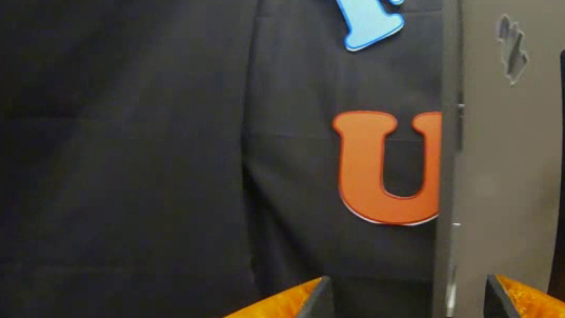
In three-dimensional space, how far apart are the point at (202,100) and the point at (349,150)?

392 millimetres.

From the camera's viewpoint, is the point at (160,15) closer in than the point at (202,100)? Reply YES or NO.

YES.

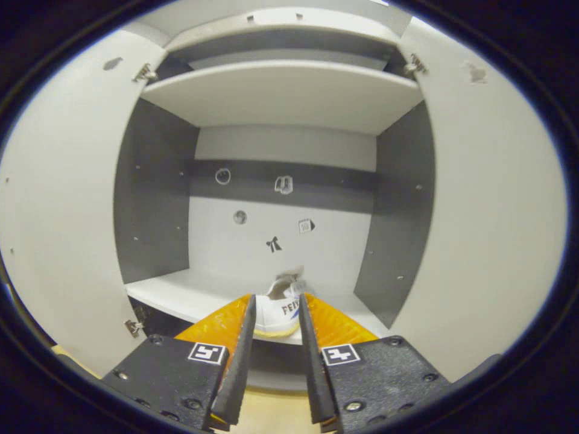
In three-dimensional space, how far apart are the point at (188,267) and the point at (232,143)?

429 millimetres.

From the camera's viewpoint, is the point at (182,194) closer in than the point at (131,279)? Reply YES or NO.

NO.

